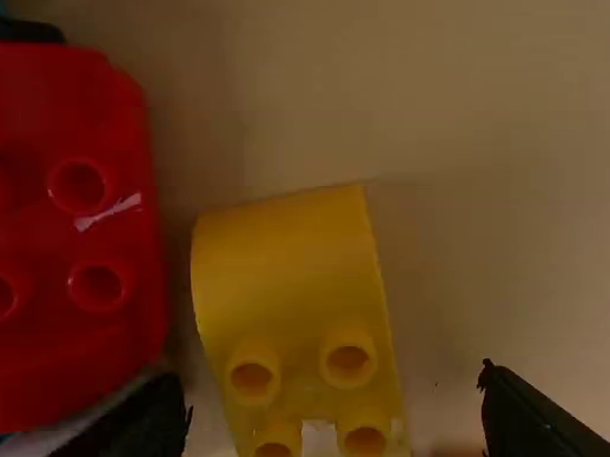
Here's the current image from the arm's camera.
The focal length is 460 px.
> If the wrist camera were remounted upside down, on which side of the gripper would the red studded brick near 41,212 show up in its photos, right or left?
right
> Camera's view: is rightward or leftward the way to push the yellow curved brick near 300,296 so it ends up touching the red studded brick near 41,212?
leftward
